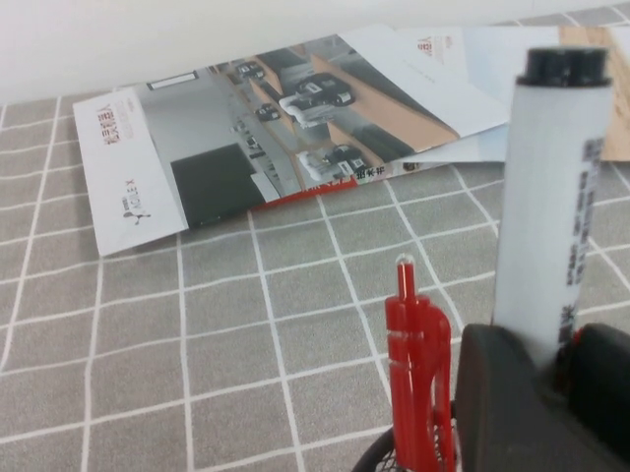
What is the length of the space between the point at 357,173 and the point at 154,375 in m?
0.174

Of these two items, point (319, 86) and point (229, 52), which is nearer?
point (319, 86)

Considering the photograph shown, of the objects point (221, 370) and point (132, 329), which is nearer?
point (221, 370)

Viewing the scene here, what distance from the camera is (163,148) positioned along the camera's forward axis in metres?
0.433

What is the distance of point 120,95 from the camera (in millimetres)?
507

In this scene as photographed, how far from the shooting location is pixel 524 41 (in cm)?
50.8

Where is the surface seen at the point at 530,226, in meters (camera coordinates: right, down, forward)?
(0.038, -0.003, 0.102)

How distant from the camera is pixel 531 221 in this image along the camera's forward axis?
0.333 feet

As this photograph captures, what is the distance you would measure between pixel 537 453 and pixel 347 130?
36.9 centimetres

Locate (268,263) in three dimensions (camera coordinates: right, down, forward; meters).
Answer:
(-0.024, 0.011, 0.361)

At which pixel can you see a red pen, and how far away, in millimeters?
(418, 375), 145 millimeters

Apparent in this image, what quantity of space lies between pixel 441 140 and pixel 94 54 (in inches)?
12.79

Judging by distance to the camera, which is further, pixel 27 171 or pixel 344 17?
pixel 344 17

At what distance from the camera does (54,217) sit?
1.360 feet

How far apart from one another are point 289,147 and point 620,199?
0.214 meters

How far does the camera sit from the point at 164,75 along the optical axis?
559 millimetres

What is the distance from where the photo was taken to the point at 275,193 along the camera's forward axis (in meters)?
0.374

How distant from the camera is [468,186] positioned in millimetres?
397
